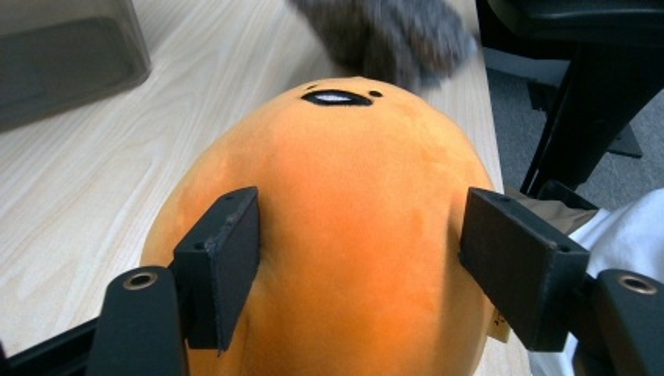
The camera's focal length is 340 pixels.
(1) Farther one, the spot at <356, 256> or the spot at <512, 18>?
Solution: the spot at <512, 18>
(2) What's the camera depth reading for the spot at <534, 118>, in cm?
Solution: ~125.6 cm
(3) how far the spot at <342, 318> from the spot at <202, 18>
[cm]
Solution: ~33.4 cm
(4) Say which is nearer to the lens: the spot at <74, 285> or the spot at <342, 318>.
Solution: the spot at <342, 318>
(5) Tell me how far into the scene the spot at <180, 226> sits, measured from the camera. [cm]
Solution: ~9.1 cm
